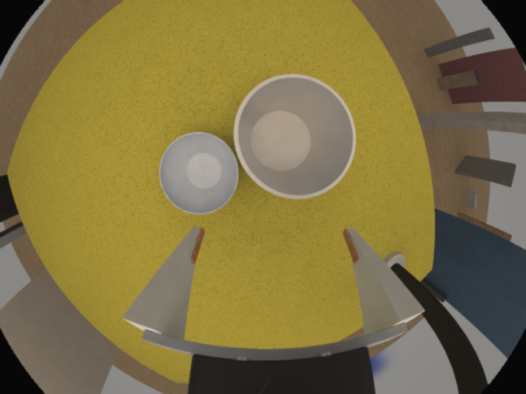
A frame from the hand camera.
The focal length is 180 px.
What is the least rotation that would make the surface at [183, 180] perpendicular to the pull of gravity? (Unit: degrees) 48 deg
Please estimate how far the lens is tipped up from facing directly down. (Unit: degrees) 15 deg
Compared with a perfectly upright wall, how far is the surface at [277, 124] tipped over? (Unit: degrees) 90 deg
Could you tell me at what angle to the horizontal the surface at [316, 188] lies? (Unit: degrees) 84 deg
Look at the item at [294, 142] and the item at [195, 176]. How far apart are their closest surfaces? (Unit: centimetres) 1.1 centimetres
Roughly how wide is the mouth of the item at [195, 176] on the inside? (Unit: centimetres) 10.6 centimetres
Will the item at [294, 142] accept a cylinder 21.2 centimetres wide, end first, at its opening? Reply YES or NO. NO
